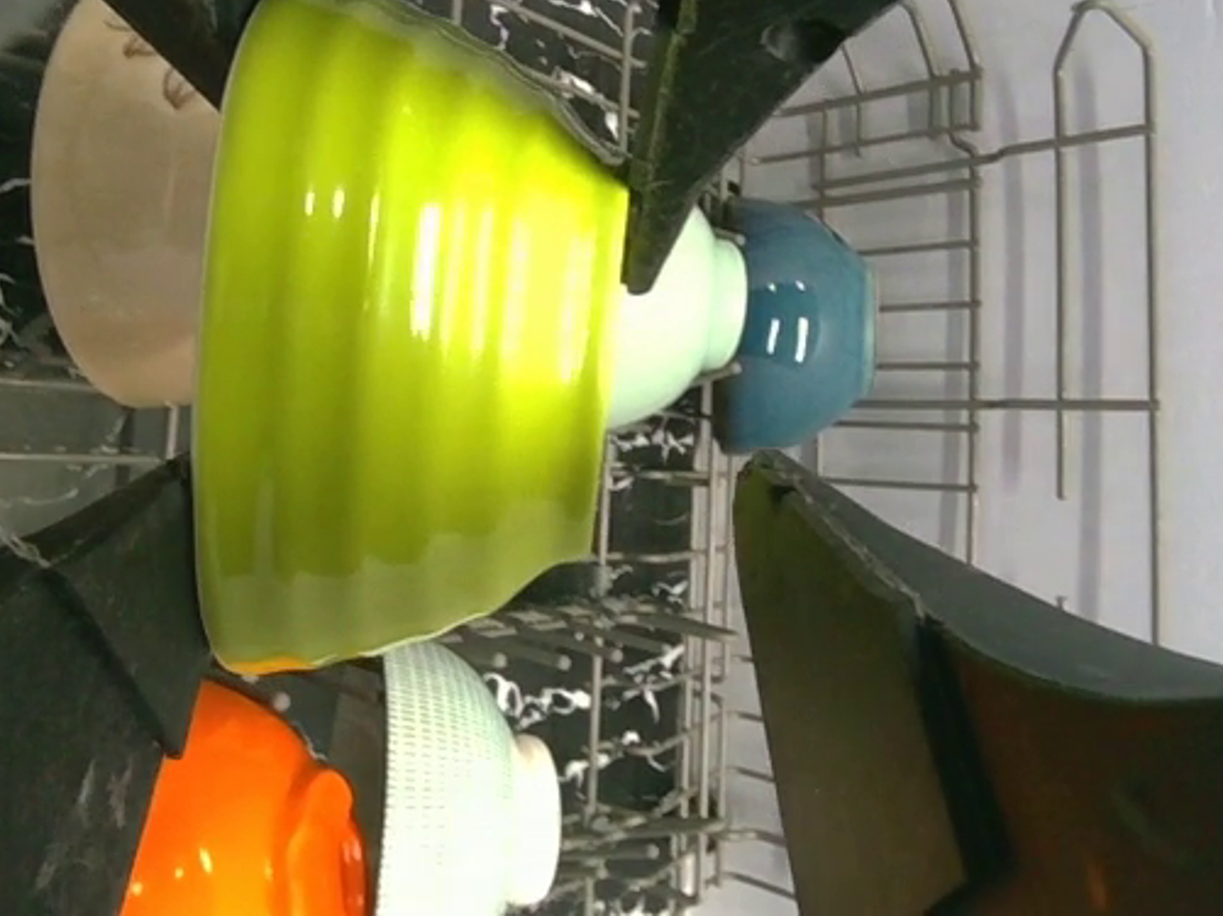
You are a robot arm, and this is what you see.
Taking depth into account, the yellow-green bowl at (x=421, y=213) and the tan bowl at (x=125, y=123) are 134 mm apart.
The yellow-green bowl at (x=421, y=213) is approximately 51 mm in width.
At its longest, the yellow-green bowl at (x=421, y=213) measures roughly 83 mm.
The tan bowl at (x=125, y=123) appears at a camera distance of 231 mm.
